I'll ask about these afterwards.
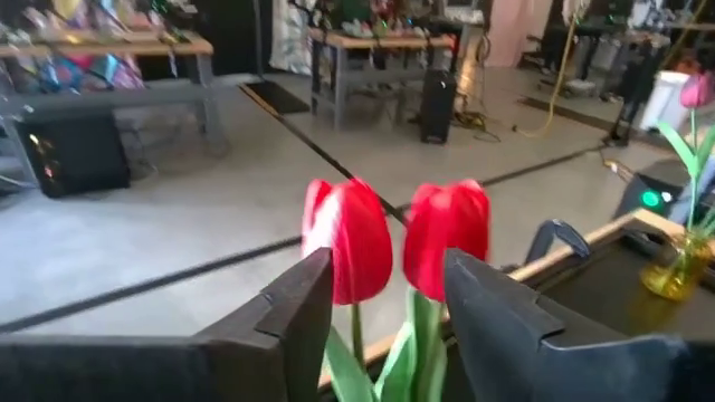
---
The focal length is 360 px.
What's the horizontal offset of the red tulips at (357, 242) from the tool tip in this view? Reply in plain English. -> The side offset from the fingertips to the red tulips at (357, 242) works out to 1.1 centimeters to the left.
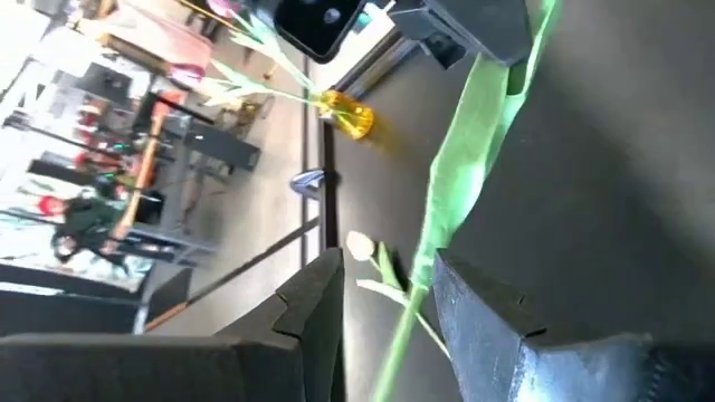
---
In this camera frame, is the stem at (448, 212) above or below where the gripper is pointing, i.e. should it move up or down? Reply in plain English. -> To point right at the stem at (448, 212), the image-frame shift for the gripper is up.
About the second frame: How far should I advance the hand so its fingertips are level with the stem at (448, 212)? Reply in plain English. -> The forward distance from the fingertips along the gripper's pointing direction to the stem at (448, 212) is 1.7 centimeters.
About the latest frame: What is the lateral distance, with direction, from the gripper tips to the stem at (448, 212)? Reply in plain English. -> Measured left/right from the fingertips, the stem at (448, 212) sits 2.0 centimeters to the right.
